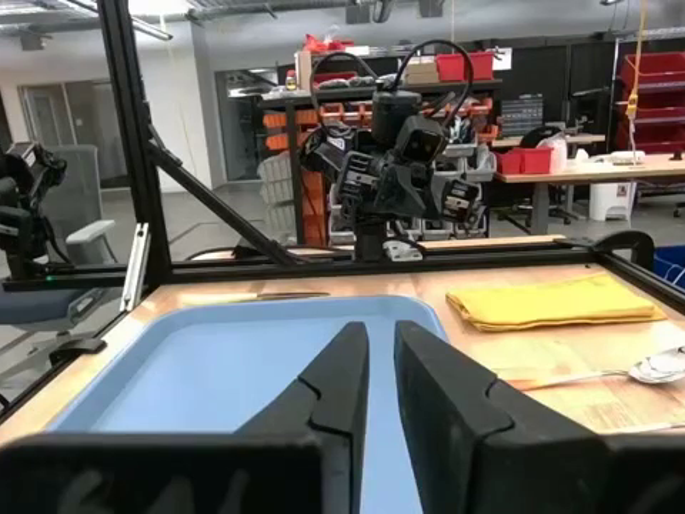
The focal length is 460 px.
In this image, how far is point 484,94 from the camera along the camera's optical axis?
2142mm

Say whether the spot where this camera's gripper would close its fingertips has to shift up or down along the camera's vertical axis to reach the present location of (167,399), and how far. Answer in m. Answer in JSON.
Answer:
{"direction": "down", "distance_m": 0.115}

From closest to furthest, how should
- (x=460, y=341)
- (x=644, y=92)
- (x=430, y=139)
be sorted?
1. (x=460, y=341)
2. (x=430, y=139)
3. (x=644, y=92)

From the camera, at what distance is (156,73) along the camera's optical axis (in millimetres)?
5198

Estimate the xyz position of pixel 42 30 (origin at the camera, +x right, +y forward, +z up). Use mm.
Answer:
(-3094, 4650, 2329)

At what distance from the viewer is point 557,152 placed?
2220mm

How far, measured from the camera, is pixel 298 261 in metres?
0.754

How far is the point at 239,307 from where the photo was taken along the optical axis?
57.7cm

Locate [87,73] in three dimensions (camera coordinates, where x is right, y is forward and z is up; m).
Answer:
(-2.675, 4.759, 1.924)

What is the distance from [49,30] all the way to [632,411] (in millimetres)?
5912

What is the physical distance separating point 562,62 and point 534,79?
0.267 metres

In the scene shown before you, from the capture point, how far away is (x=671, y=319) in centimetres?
53.4

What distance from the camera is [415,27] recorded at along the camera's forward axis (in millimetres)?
4957

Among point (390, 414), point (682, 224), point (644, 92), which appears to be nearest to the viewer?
point (390, 414)

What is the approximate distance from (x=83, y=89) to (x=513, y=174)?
4585mm

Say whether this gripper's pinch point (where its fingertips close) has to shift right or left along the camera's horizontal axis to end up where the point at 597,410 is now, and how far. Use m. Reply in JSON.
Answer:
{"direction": "right", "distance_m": 0.206}

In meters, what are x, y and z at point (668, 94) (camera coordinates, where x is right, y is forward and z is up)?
(2.719, 3.872, 1.351)

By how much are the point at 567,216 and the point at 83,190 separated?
368.9 centimetres

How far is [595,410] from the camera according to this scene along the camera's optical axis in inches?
15.31

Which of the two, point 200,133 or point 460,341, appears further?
point 200,133

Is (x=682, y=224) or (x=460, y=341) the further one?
(x=682, y=224)

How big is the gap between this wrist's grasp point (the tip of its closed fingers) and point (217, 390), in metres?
0.371

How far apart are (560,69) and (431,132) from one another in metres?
4.165

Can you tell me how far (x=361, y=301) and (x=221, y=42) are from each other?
213.83 inches

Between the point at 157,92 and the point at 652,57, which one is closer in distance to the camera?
the point at 652,57

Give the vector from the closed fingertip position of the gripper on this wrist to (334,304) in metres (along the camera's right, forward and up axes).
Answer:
(-0.018, 0.465, -0.040)

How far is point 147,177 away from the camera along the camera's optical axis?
0.702 m
